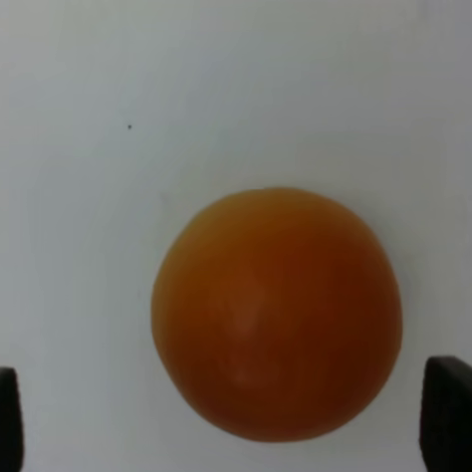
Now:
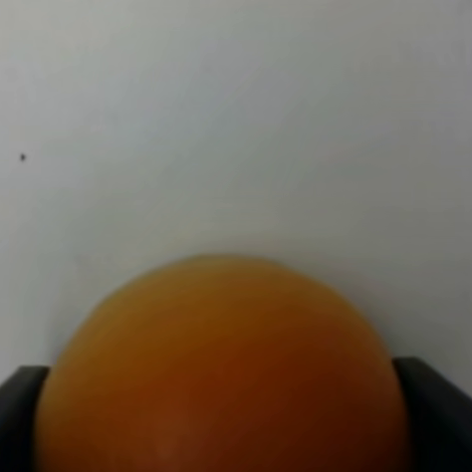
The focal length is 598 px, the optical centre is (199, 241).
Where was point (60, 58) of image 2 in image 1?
[154, 57]
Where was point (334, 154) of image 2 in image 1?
[333, 117]
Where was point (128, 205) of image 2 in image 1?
[196, 155]
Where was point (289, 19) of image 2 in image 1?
[302, 29]
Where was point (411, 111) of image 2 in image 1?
[383, 87]
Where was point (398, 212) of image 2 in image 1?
[377, 155]
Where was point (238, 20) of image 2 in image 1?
[269, 30]
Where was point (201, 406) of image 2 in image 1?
[253, 250]
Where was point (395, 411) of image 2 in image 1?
on the gripper
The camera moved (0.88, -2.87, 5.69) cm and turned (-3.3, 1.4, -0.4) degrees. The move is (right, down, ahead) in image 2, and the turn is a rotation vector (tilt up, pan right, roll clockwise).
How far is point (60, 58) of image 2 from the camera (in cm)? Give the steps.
Match in image 1: (154, 57)
Lens distortion: small
With the camera's turn undone = (154, 57) rotated by (3.3, -1.4, 0.4) degrees = (140, 18)
Parallax in x = 140 - 60 = 80 px
Pixels from centre = 140 - 199 = -59 px
Depth = (focal length * move right - pixels from centre * move ahead) / parallax = (598 * 0.88 - (-59) * 5.69) / 80 = (526.24 - (-335.71)) / 80 = 861.95 / 80 = 10.8 cm
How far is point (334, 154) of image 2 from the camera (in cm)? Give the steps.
Match in image 1: (333, 117)
Lens distortion: small
With the camera's turn undone = (333, 117) rotated by (3.3, -1.4, 0.4) degrees = (320, 82)
Parallax in y = 82 - 154 = -72 px
Pixels from centre = 82 - 241 = -159 px
Depth = (focal length * move down - pixels from centre * move ahead) / parallax = (598 * (-2.87) - (-159) * 5.69) / (-72) = (-1716.26 - (-904.71)) / (-72) = -811.55 / (-72) = 11.3 cm
